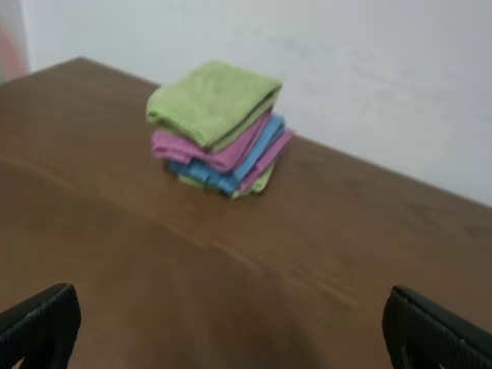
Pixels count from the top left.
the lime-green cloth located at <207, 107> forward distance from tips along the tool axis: 0.327 meters
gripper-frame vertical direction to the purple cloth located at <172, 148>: down
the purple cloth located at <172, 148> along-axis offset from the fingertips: 0.313 meters
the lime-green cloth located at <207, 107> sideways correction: left by 0.025 meters
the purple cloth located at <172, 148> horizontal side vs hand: left
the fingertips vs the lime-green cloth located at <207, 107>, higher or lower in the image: lower
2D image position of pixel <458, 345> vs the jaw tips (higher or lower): lower
